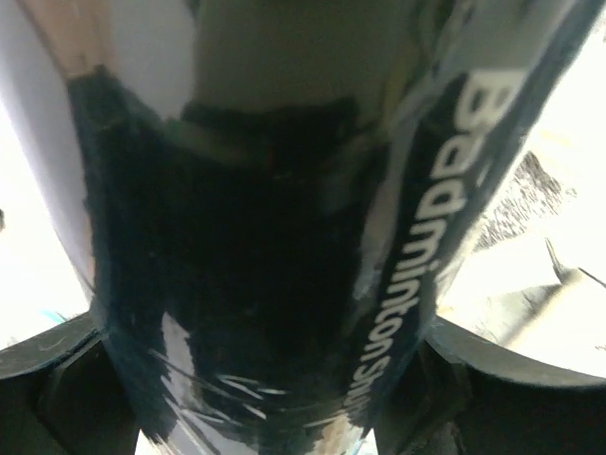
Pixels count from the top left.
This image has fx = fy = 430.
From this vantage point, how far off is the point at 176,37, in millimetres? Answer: Approximately 40 mm.
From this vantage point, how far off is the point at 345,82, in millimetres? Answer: Approximately 43 mm.
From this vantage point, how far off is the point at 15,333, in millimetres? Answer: Approximately 487 mm.
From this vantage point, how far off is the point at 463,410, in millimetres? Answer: Approximately 77 mm.
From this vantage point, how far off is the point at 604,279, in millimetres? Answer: Approximately 238 mm.
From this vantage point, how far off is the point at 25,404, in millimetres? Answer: Approximately 62 mm.
